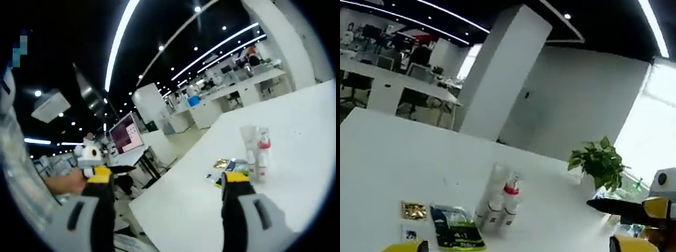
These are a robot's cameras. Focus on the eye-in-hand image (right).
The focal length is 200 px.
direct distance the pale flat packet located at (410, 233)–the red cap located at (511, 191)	1 foot
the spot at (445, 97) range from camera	8 feet
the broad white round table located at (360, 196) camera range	1 foot
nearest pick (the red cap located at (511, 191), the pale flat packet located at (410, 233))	the pale flat packet
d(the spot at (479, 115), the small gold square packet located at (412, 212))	9 feet
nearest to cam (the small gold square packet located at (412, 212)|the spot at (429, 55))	the small gold square packet located at (412, 212)
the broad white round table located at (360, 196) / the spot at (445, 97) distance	7 feet
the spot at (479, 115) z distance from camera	10 feet
